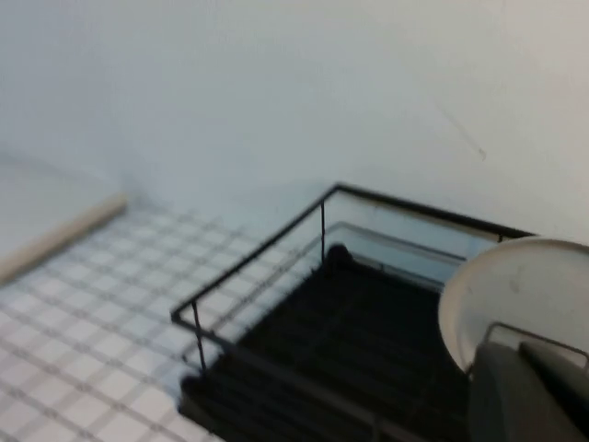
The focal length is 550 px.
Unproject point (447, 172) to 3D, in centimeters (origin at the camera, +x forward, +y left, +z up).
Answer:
(58.1, -16.7, 5.7)

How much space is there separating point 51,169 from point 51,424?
20.44 inches

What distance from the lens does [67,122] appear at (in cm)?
84.0

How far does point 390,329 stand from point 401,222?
0.421ft

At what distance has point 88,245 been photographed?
29.40 inches

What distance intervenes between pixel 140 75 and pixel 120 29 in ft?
0.19

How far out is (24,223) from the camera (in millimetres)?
768

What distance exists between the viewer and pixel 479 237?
607 mm

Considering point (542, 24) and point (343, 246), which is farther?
point (343, 246)

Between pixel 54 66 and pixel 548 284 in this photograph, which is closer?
pixel 548 284

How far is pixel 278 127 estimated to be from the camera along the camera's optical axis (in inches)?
25.82

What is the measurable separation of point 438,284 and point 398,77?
0.25 m

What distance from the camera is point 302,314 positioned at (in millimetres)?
615

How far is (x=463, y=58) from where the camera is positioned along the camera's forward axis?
511 millimetres

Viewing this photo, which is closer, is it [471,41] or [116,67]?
[471,41]

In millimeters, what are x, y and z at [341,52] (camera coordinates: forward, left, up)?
(565, -55, 178)

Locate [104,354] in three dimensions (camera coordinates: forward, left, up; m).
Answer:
(0.573, 0.187, -0.131)

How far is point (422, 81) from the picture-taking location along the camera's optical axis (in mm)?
541

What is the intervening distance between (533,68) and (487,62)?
1.54 inches

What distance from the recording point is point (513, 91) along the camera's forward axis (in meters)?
0.51
